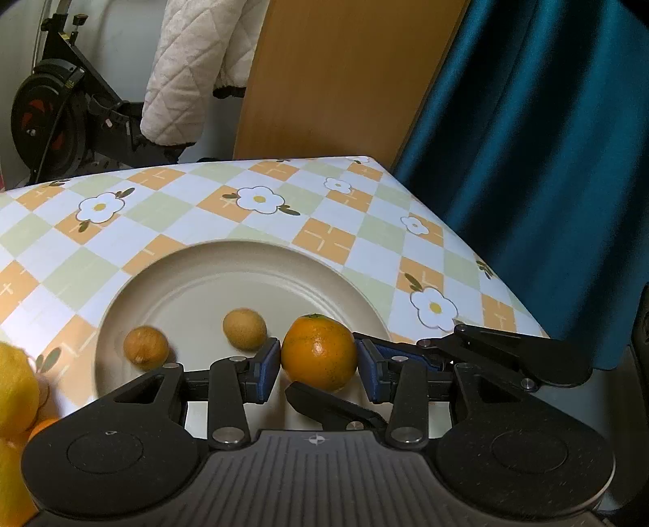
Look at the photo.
farther of pixel [466, 135] and pixel [451, 315] ... pixel [466, 135]
farther of pixel [573, 256] and pixel [347, 376] ... pixel [573, 256]
farther of pixel [139, 299] and pixel [90, 204] ... pixel [90, 204]
pixel [451, 315] distance from pixel [226, 487] ... 29.0 cm
pixel [226, 487] z distance from camera ... 4.3 cm
